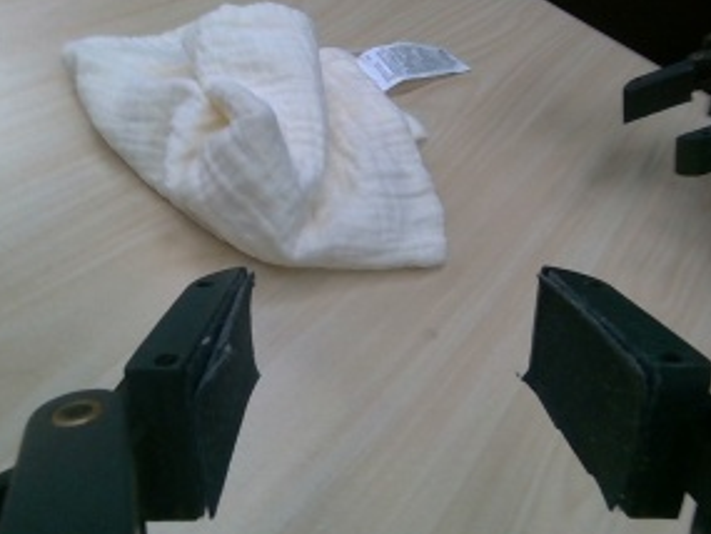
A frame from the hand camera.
Operator: Is the spot at pixel (165, 11) less than 19 inches from the camera? (yes/no)
Robot: Yes
Operator: Kindly provide the distance between the spot at pixel (350, 31) and the spot at pixel (370, 153).
Robot: Approximately 6.6 inches
Operator: Please tell me the depth of the spot at pixel (470, 437) as seen from the camera.
Robot: Approximately 8.2 inches
